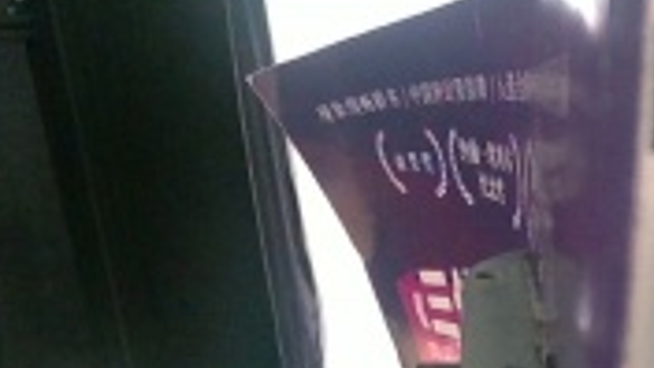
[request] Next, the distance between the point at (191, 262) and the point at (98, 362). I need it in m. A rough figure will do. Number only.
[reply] 0.3
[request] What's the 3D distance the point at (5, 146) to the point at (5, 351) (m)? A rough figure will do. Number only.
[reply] 0.4
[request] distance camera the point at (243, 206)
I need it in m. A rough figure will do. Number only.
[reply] 1.6
